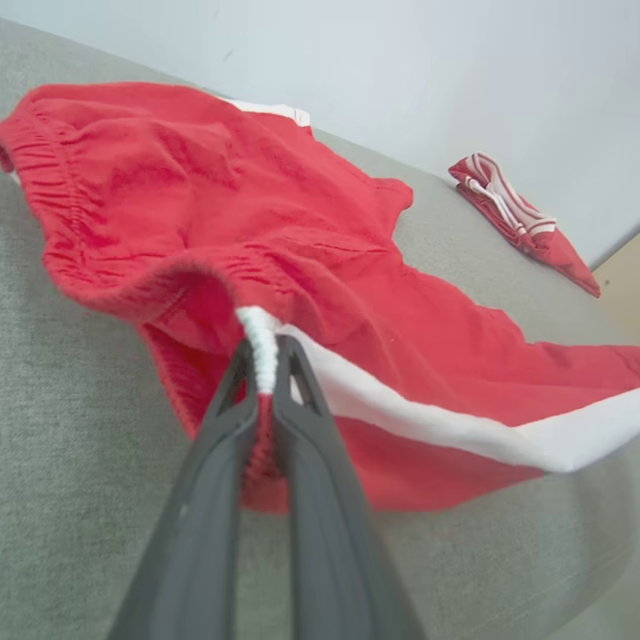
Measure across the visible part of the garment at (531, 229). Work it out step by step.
Physical size ≈ 25.8 cm
Endpoints: (460, 161), (599, 295)
Size in the image = √((599 - 460)² + (295 - 161)²) = 193 px
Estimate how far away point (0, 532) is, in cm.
12.4
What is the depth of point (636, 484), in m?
0.316
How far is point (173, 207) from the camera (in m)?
0.202
